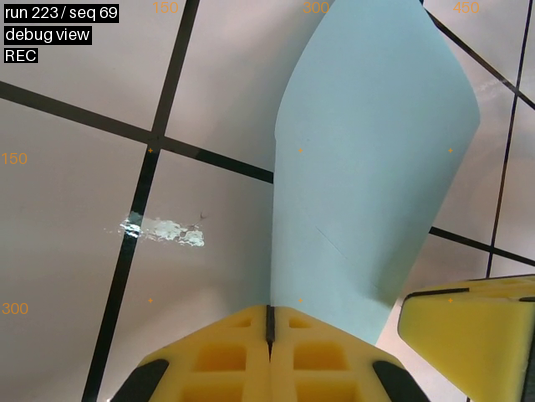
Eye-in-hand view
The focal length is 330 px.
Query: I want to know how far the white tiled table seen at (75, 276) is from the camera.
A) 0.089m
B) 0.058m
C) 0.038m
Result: A
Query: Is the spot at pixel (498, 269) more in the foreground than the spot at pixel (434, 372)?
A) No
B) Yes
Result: A
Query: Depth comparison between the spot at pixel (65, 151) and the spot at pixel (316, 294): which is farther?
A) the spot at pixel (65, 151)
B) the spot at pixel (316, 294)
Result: B
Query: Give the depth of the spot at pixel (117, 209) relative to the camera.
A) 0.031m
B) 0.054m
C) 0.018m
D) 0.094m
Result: D
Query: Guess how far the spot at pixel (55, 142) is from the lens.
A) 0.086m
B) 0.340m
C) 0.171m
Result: A
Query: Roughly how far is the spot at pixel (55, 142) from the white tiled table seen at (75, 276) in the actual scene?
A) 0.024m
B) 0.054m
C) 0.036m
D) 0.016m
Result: C
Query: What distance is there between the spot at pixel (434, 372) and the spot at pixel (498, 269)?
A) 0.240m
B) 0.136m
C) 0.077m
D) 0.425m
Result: C
